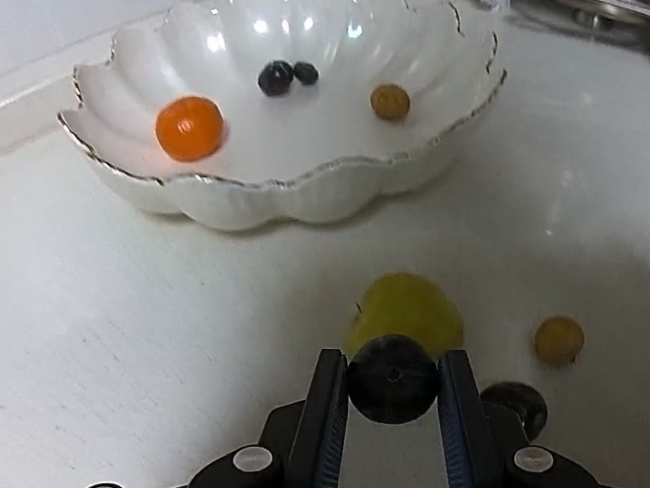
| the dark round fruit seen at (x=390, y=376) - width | 2.1 cm |
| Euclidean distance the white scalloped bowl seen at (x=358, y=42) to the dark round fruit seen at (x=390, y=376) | 33.3 cm |
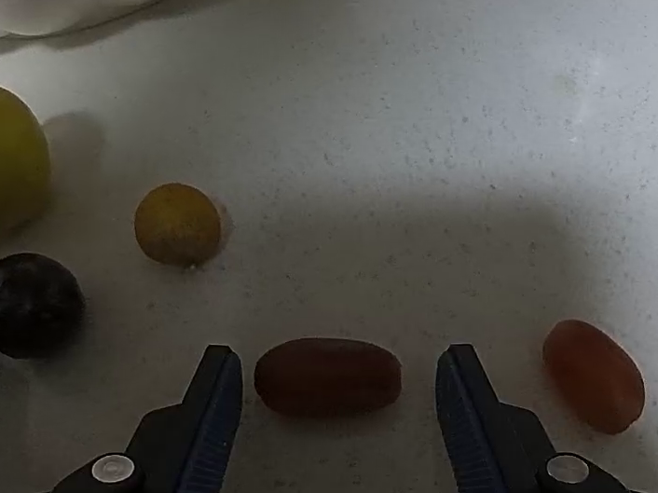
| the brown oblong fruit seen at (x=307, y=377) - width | 1.7 cm |
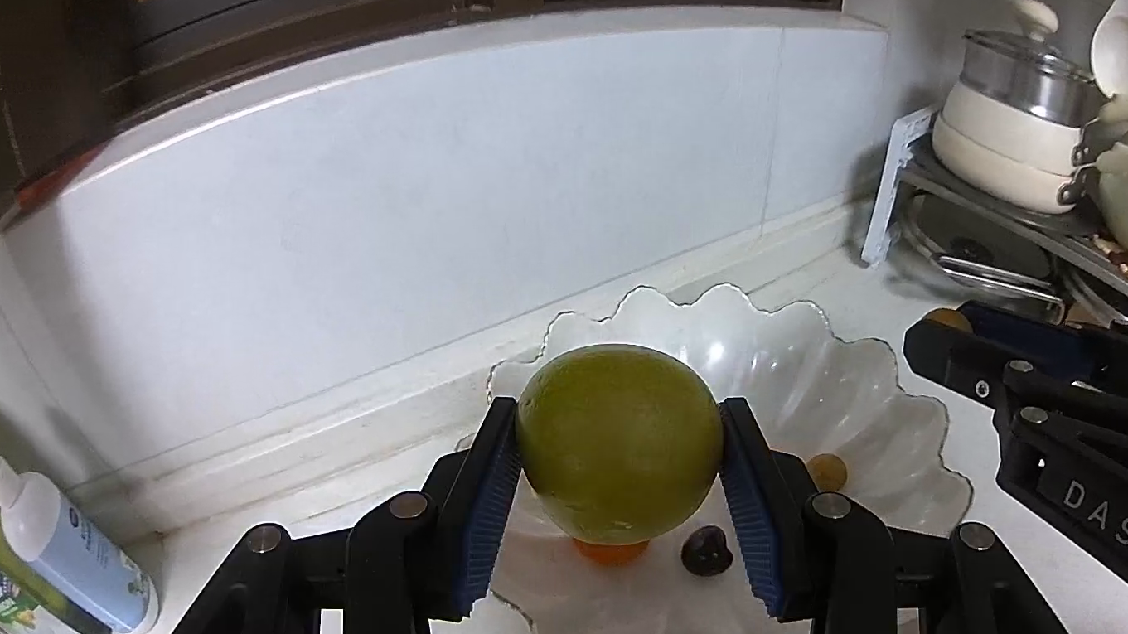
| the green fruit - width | 4.1 cm |
